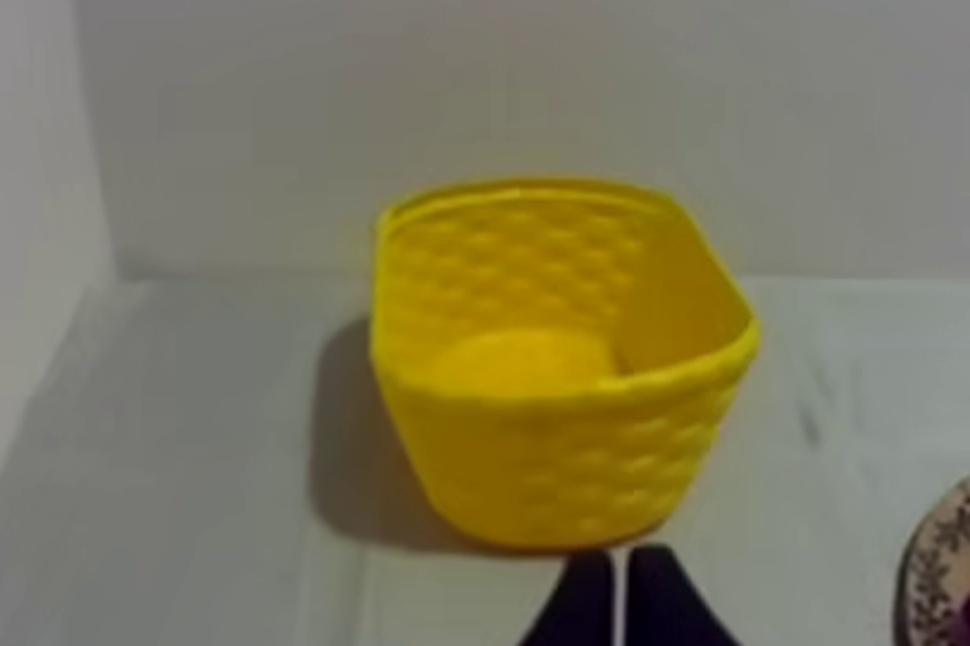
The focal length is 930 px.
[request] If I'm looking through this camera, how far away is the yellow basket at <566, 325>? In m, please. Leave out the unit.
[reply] 0.638
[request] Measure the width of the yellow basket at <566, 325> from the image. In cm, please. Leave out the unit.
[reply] 17.4
